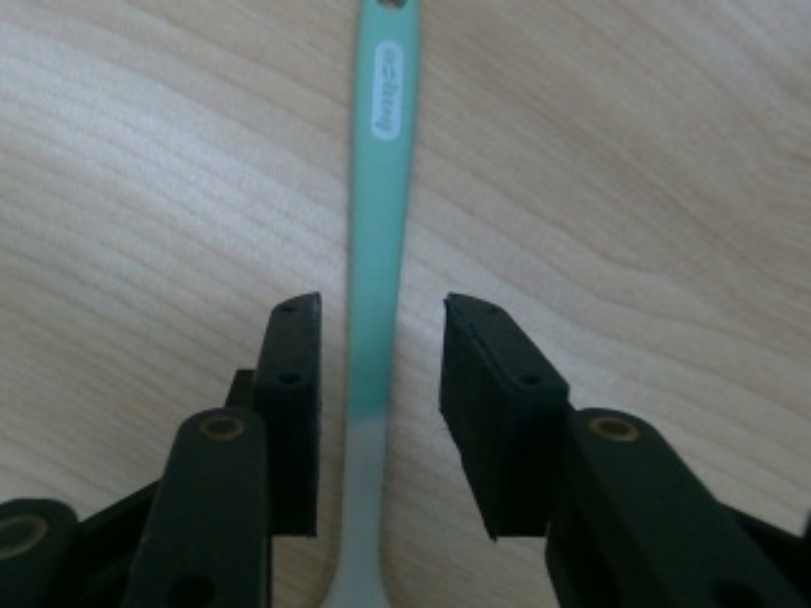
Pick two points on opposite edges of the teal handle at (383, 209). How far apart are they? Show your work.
Actual size ≈ 1.2 cm
Edges: (352, 208), (403, 211)
Apparent size = sqrt((403 - 352)^2 + (211 - 208)^2) = 51 px
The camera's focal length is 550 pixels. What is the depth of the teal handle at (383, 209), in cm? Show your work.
Depth = focal length * actual size / apparent size = 550 * 1.2 / 51 = 12.9 cm
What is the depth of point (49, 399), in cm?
12.7
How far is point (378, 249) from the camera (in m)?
0.13
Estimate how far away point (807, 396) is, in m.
0.14
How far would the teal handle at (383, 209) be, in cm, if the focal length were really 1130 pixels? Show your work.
Depth = focal length * actual size / apparent size = 1130 * 1.2 / 51 = 26.6 cm
